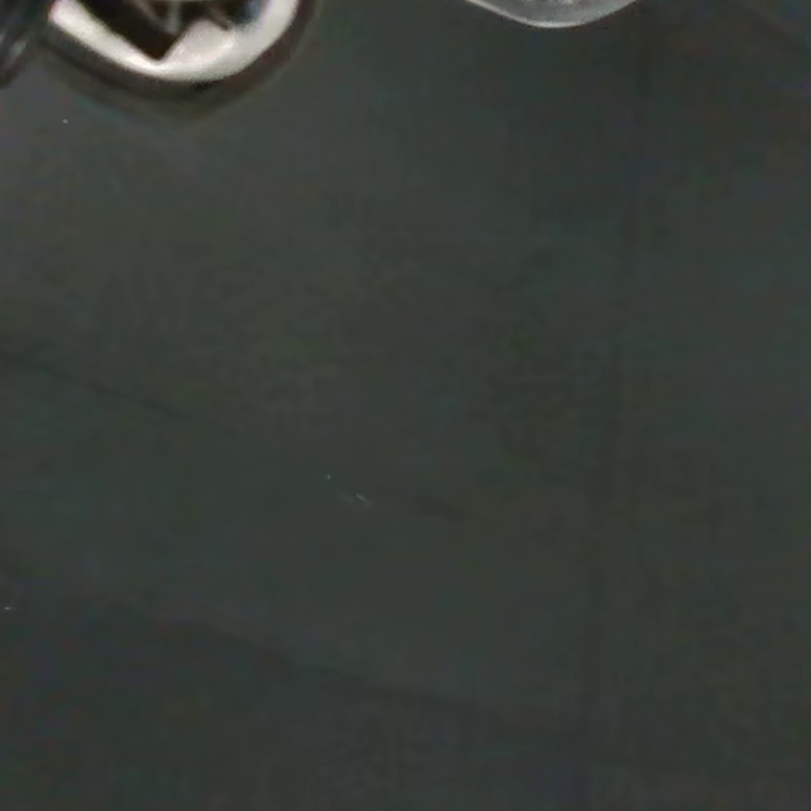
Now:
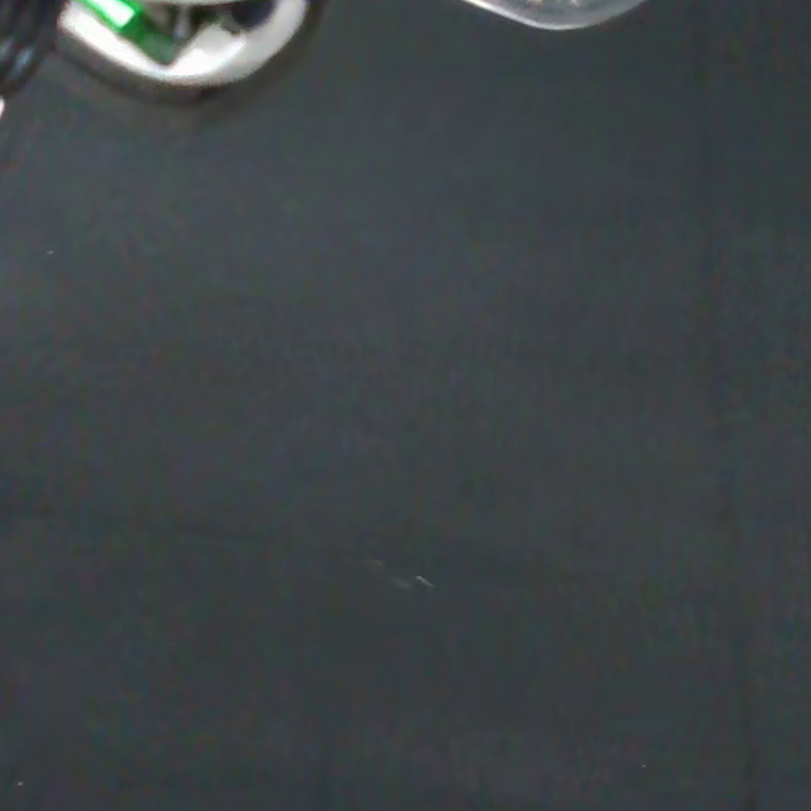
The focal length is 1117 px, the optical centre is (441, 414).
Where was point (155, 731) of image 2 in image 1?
[127, 584]
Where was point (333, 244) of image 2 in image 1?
[325, 187]
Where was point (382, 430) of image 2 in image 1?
[348, 365]
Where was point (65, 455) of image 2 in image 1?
[70, 322]
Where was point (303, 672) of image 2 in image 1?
[258, 558]
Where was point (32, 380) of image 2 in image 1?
[45, 244]
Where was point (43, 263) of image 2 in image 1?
[64, 134]
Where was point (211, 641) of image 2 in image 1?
[184, 516]
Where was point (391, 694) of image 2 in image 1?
[327, 591]
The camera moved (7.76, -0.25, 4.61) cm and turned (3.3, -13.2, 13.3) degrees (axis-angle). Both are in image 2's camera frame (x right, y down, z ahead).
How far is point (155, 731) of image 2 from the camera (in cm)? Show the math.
Match in image 1: (127, 584)
Lens distortion: small
Without the rotation = (127, 584) rotated by (-3.3, 13.2, -13.3) degrees = (441, 681)
Shift in x = 441 − 155 = 286 px
Pixels from centre = 441 − 441 = 0 px
Depth = (focal length × move right − pixels from centre × move ahead) ÷ shift = (1117 × 7.76 − 0 × 4.61) ÷ 286 = (8667.92 − 0) ÷ 286 = 8667.92 ÷ 286 = 30.3 cm
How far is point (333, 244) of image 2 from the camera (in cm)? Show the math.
Match in image 1: (325, 187)
Lens distortion: small
Without the rotation = (325, 187) rotated by (-3.3, 13.2, -13.3) degrees = (540, 256)
Shift in x = 540 − 333 = 207 px
Pixels from centre = 540 − 441 = 99 px
Depth = (focal length × move right − pixels from centre × move ahead) ÷ shift = (1117 × 7.76 − 99 × 4.61) ÷ 207 = (8667.92 − 456.39) ÷ 207 = 8211.53 ÷ 207 = 39.7 cm
